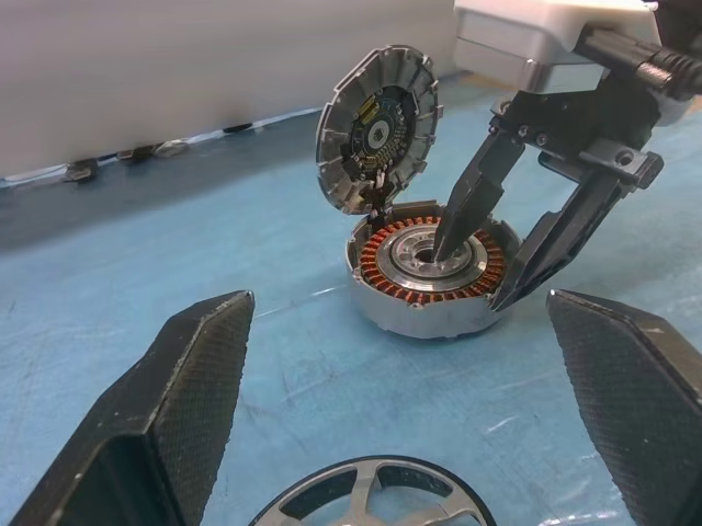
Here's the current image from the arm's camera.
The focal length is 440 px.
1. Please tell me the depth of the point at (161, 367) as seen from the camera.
About 6.9cm
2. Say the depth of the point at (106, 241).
About 40.5cm
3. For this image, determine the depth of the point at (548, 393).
About 18.0cm
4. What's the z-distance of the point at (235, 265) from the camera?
About 32.1cm
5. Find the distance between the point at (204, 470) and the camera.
About 7.5cm
